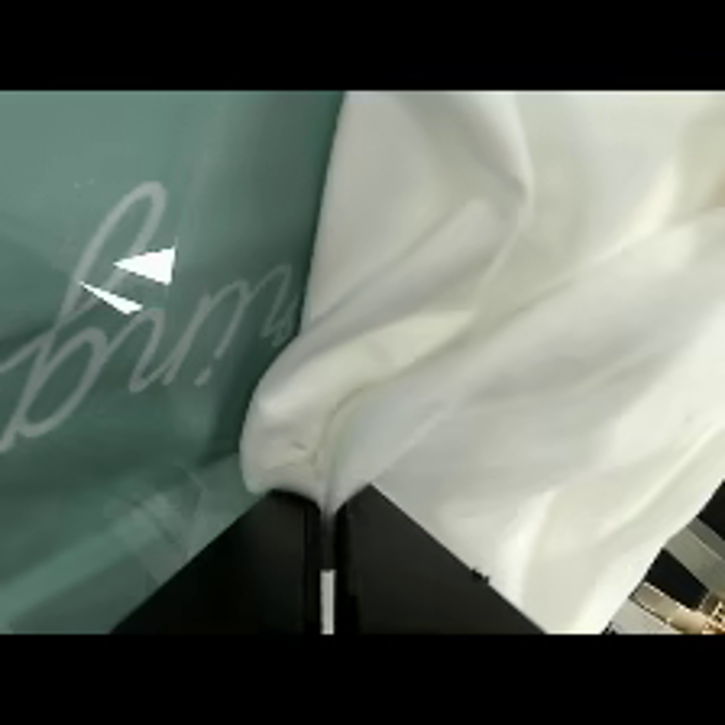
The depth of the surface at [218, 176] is 12.1 centimetres.
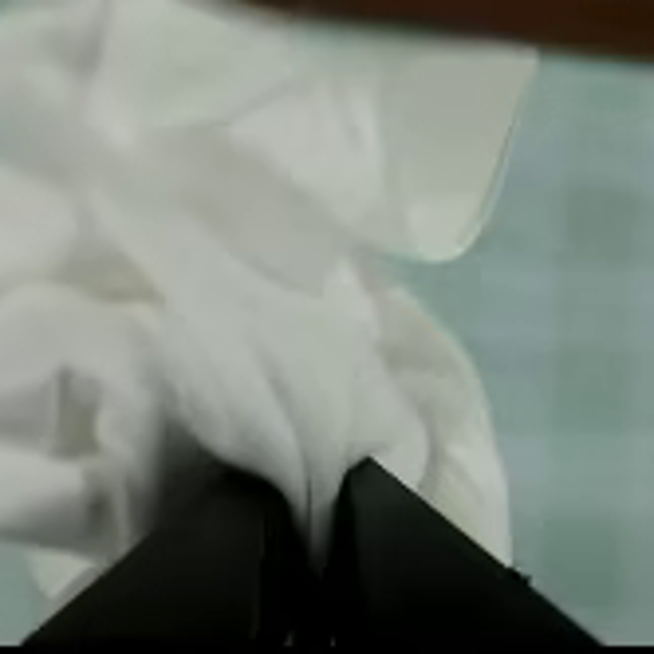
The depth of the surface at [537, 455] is 44.7 centimetres.
